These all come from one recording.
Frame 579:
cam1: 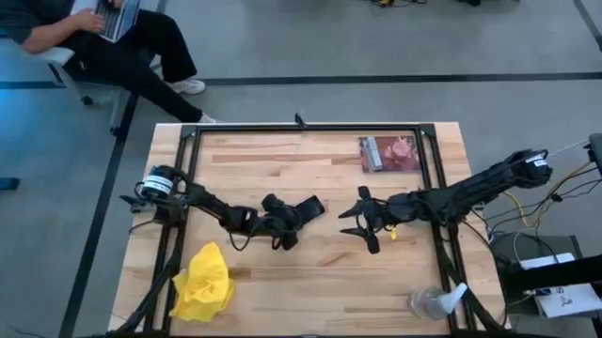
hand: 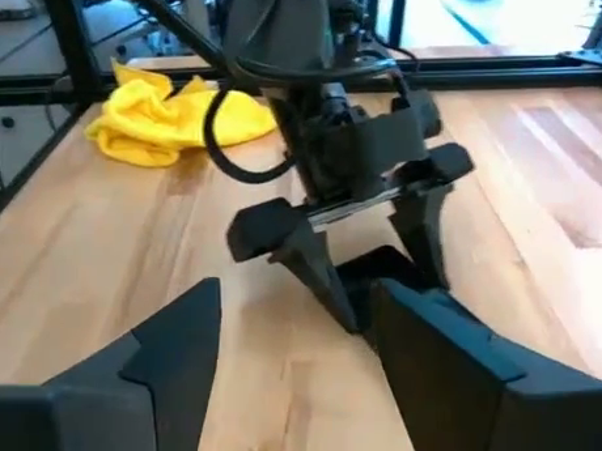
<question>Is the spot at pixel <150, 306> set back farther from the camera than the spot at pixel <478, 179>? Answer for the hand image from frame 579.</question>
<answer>no</answer>
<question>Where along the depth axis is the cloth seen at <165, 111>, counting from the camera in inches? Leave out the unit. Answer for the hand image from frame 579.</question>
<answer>19.3</answer>
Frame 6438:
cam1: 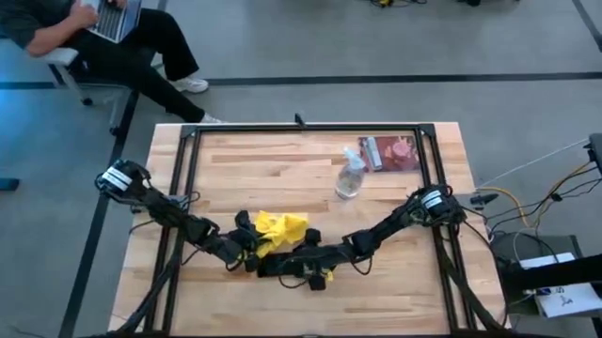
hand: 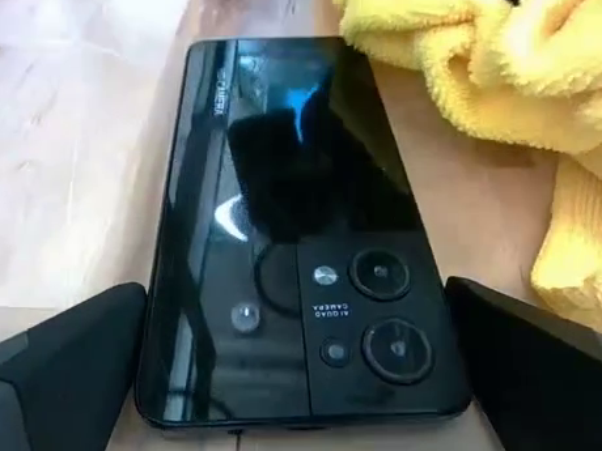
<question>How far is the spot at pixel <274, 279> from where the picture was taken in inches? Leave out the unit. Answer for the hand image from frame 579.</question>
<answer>13.2</answer>
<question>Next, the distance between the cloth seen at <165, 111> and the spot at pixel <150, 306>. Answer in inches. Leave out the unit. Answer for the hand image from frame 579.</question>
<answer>10.5</answer>
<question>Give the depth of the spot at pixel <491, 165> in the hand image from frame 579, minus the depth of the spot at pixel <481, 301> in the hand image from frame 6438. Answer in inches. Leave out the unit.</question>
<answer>14.2</answer>
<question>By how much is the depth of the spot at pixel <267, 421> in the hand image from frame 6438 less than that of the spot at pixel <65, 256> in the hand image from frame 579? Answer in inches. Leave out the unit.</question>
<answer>10.9</answer>
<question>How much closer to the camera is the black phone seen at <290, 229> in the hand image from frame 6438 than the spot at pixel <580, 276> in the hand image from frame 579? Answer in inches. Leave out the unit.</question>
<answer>9.3</answer>
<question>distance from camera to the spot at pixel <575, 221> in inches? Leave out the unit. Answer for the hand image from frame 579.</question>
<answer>15.2</answer>
